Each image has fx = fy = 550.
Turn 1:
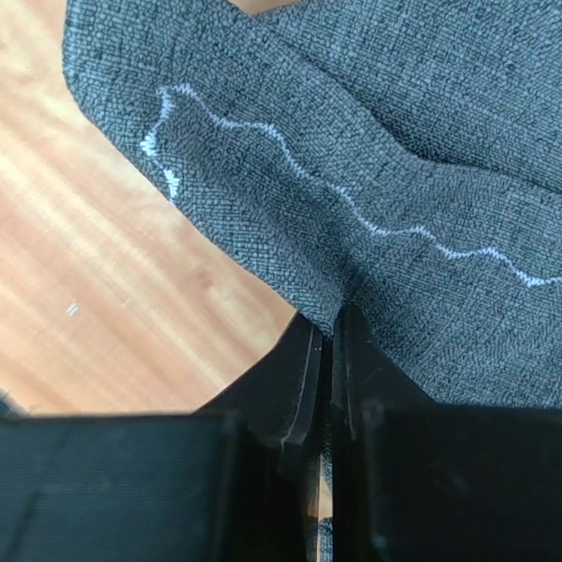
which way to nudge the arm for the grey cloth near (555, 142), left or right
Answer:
right
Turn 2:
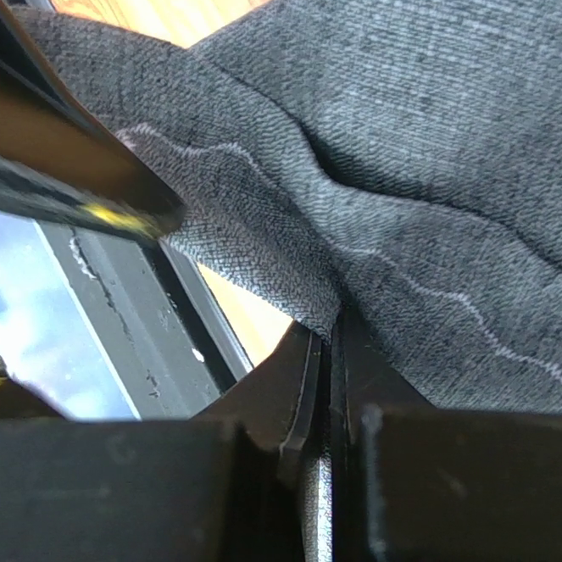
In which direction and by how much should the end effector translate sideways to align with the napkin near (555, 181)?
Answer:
43 mm to the right
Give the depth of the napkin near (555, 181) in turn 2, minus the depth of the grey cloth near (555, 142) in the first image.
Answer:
-37 mm
